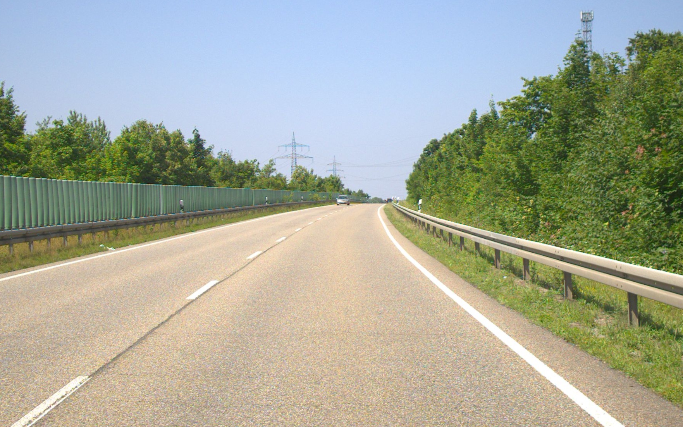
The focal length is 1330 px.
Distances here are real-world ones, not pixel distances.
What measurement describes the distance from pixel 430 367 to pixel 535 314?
16.6ft

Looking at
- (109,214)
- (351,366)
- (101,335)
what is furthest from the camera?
(109,214)

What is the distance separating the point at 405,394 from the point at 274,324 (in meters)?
5.40

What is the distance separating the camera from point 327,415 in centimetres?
888

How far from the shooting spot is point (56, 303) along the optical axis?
17901mm

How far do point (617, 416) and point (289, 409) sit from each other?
2261 mm

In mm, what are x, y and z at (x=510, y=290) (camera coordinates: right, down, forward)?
(2623, 1189, 20584)

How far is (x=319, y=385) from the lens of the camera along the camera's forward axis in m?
10.3

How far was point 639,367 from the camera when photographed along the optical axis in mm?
11250

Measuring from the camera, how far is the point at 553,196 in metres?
46.4

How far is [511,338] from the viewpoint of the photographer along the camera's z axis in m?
13.7

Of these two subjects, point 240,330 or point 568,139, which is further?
point 568,139

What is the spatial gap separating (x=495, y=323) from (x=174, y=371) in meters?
5.12

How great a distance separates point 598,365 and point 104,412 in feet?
15.2

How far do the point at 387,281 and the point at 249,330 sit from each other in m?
8.07

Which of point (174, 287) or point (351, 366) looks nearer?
point (351, 366)

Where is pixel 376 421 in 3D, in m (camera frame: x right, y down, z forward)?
(0.23, 1.37, 8.79)

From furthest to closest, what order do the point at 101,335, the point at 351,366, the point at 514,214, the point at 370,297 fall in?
the point at 514,214, the point at 370,297, the point at 101,335, the point at 351,366

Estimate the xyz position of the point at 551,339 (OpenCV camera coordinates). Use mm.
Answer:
(2160, 1280, 13637)

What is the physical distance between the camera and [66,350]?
12704 mm

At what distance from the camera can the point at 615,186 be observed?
3188 cm

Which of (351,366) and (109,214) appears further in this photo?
(109,214)

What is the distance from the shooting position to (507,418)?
353 inches
